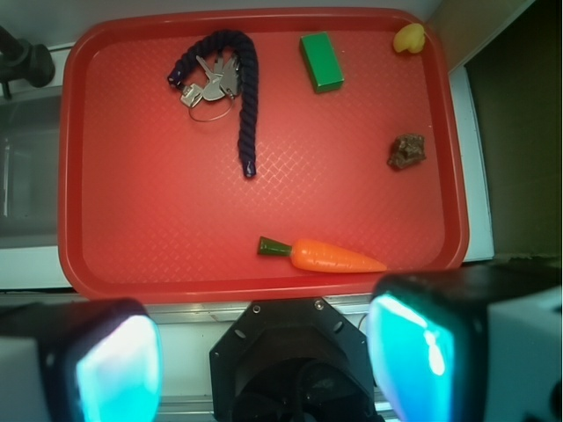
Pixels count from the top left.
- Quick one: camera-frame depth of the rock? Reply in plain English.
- Maybe 295 mm.
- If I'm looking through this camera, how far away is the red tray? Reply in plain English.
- I'd say 291 mm.
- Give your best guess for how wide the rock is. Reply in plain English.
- Close to 35 mm.
